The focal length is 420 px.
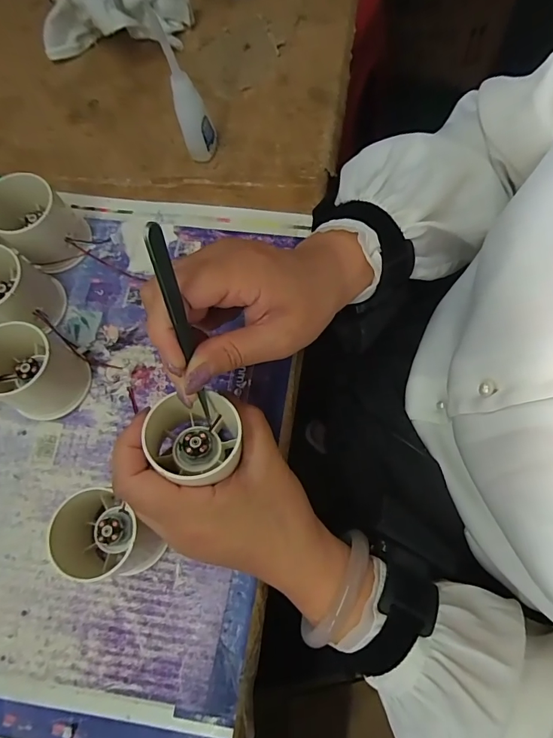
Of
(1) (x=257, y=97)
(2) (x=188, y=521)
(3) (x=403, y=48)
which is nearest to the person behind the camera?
(2) (x=188, y=521)

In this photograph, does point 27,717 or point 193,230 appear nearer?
point 27,717

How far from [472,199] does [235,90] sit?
9.64 inches

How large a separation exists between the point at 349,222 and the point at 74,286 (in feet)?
0.740

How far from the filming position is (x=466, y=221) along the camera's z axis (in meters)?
0.287

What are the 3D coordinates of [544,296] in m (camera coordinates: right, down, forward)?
(0.138, -0.037, 0.204)

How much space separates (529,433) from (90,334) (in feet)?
1.010

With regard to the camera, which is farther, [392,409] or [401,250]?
[392,409]

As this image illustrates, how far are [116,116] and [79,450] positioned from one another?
0.304m

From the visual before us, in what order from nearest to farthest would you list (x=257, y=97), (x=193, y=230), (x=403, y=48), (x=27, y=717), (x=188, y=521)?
(x=188, y=521) < (x=27, y=717) < (x=193, y=230) < (x=257, y=97) < (x=403, y=48)

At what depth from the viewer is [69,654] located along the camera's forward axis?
27.1cm

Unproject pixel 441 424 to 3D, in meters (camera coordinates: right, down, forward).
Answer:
(0.125, 0.041, 0.304)

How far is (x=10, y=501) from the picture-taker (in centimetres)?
30.4

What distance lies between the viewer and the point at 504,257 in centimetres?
21.9

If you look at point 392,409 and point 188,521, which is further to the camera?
point 392,409

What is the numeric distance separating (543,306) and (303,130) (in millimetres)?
265

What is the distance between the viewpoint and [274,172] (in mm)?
359

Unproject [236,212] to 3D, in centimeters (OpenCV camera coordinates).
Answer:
(-3.2, -12.9, 35.1)

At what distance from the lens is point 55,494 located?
0.303 meters

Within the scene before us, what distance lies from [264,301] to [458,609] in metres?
0.218

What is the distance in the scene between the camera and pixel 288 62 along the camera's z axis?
0.392 metres

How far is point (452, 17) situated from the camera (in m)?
1.099

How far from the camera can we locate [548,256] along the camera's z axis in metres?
0.201
